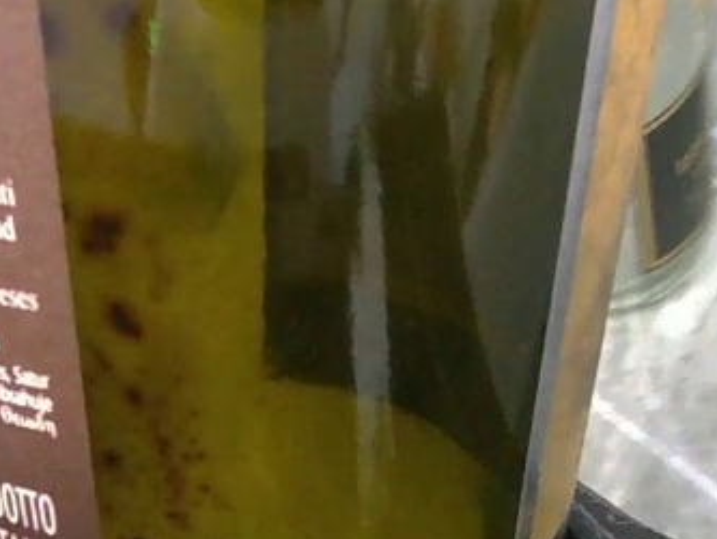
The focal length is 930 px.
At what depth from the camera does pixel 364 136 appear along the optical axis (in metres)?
0.062

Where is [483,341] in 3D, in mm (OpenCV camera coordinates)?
(10, 6, 73)

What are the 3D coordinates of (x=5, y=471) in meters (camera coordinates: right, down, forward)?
(-0.027, 0.016, 0.069)

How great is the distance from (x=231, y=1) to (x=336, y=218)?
0.051 ft

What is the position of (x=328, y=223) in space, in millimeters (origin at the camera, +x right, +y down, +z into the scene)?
(-2, -3, 63)

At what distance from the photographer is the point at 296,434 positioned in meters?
0.068

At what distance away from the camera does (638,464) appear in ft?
1.146

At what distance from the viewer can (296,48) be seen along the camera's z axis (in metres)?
0.058

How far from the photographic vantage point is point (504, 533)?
8.2 centimetres

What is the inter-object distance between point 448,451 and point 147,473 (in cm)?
2.4

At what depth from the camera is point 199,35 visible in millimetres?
57

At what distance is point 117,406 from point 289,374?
1.3cm

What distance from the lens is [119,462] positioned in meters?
0.067

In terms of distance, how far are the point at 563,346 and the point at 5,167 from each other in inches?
1.84

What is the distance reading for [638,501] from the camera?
0.342m

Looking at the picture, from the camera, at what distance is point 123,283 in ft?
0.203
